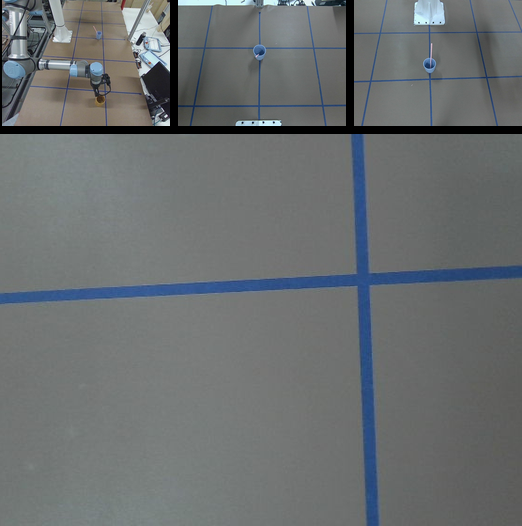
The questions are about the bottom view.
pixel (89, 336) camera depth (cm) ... 38.6
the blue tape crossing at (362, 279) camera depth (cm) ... 36.5
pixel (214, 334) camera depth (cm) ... 37.6
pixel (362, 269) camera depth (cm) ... 36.5
